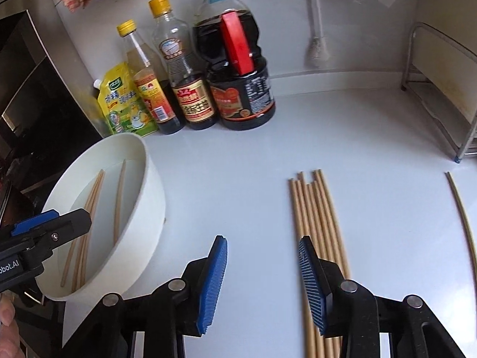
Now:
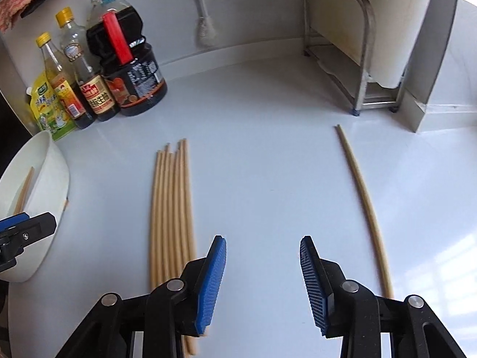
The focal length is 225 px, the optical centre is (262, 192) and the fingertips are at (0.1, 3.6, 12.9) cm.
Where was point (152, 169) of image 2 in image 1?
[286, 198]
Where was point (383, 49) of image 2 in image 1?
out of view
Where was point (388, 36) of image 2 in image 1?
out of view
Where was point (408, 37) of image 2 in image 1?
out of view
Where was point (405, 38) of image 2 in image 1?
out of view
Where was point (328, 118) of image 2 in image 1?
[436, 162]
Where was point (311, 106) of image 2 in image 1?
[420, 147]
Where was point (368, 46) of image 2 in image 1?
out of view
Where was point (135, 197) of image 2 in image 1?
[263, 227]
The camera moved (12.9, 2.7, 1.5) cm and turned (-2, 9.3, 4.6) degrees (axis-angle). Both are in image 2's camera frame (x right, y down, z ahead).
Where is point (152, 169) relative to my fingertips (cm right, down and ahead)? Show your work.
In image 1: (286, 198)
Lens distortion: too large to triangulate
Estimated depth ≈ 26.6 cm
Right of the camera ≈ -14.4 cm
Down from the camera ≈ -3.0 cm
From the fingertips = (right, down, depth) − fingertips = (-14.4, -3.0, 26.6) − (0.1, 3.6, 12.9) = (-14.5, -6.6, 13.7) cm
Is that point where the fingertips would close? no
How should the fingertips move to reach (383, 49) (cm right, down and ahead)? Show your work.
In image 1: out of view, so can't triangulate
Estimated depth ≈ 17.9 cm
Right of the camera ≈ 13.0 cm
Down from the camera ≈ -15.3 cm
From the fingertips = (right, down, depth) − fingertips = (13.0, -15.3, 17.9) − (0.1, 3.6, 12.9) = (12.9, -18.9, 5.0) cm
Is that point where the fingertips would close? no
